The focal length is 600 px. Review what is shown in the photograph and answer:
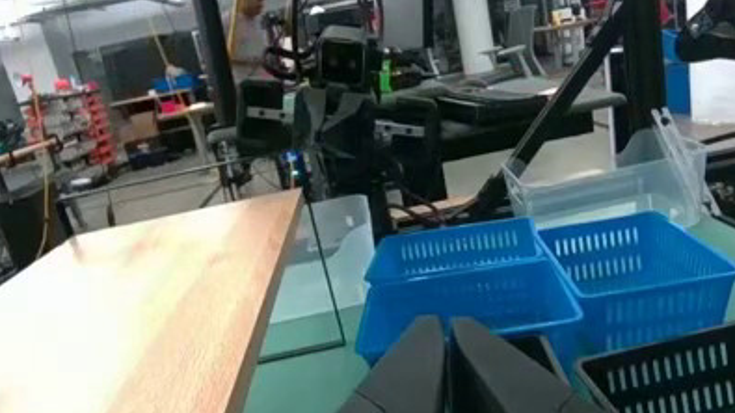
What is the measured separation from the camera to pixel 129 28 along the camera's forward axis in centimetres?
401.5

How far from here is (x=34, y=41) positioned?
398.3cm

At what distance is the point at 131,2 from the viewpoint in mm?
3987

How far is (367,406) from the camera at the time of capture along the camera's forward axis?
0.229 ft

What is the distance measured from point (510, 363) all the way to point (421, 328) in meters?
0.020

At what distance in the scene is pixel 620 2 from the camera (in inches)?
27.83

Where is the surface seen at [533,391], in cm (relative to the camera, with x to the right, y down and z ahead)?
(2.1, 2.3, 7.3)

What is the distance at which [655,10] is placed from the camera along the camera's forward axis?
695 mm

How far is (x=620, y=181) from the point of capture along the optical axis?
631 mm

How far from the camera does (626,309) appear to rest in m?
0.427

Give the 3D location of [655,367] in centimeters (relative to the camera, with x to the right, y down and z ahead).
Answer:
(18.1, 10.1, 36.5)

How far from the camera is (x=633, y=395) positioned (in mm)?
366

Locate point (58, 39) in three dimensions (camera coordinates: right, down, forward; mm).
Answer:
(-2002, -1078, 4025)
